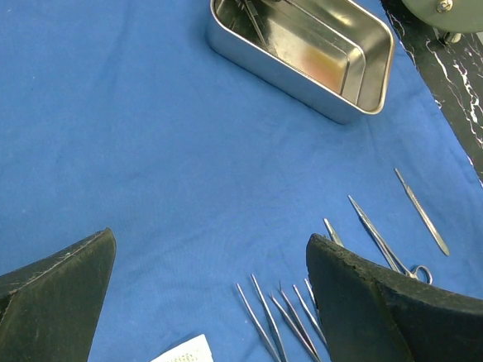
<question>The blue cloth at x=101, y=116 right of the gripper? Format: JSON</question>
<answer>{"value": false}</answer>
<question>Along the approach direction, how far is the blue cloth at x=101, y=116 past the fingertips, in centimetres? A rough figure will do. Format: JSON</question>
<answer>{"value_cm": 19}</answer>
